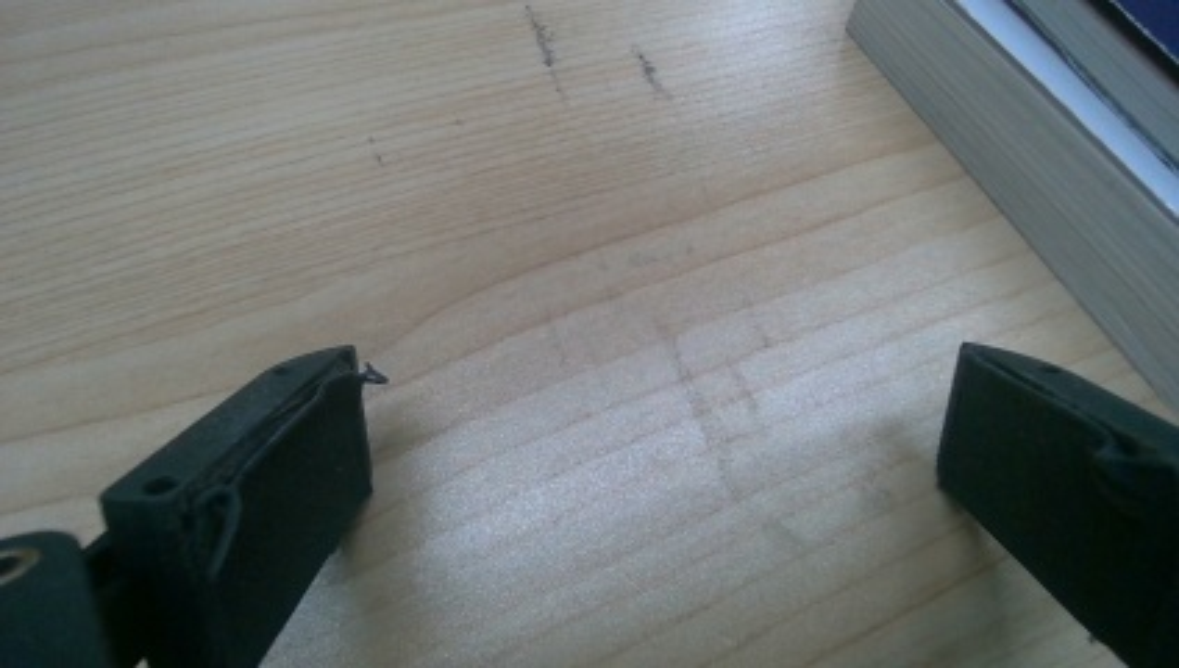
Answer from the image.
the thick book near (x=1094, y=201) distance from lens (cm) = 10.2
